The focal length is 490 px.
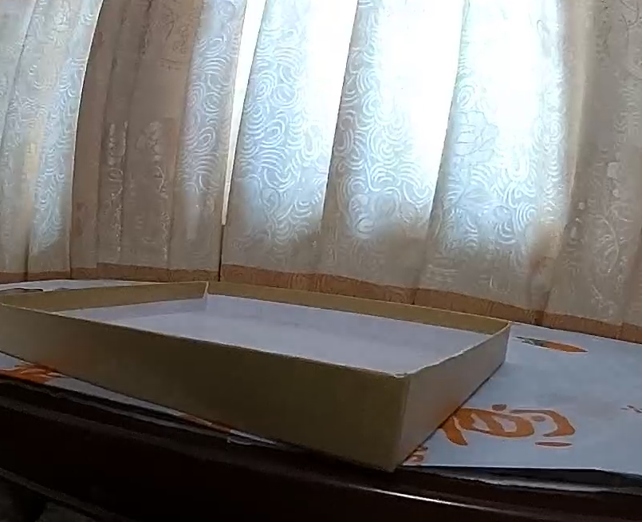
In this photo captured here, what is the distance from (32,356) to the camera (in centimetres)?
22.9

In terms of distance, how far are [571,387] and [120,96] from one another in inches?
32.91

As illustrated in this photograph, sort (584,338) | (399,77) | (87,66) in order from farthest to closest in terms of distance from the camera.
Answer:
(87,66) → (399,77) → (584,338)

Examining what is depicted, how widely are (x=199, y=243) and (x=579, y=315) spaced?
0.60m

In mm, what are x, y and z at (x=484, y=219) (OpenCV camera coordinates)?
(229, -67, 673)

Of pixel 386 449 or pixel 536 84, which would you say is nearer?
pixel 386 449

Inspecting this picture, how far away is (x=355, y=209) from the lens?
2.371 feet

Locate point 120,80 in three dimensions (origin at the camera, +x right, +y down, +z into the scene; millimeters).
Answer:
(-357, -348, 802)

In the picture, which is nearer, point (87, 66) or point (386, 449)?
point (386, 449)

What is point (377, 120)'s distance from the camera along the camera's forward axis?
27.67 inches

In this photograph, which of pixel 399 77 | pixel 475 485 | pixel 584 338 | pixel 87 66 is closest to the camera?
pixel 475 485

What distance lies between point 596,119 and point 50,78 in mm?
966

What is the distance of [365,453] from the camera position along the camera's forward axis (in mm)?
139

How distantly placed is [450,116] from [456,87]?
4.6 centimetres

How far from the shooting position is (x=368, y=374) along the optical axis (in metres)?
0.14

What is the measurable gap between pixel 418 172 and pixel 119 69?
1.838ft

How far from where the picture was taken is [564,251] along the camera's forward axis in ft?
2.12

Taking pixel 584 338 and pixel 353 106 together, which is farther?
pixel 353 106

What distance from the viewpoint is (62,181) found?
852 mm

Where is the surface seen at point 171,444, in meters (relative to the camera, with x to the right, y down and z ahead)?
(-0.055, 0.064, 0.161)

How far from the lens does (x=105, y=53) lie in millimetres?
803

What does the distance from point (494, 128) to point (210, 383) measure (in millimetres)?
617

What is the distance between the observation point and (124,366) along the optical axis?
18.8cm
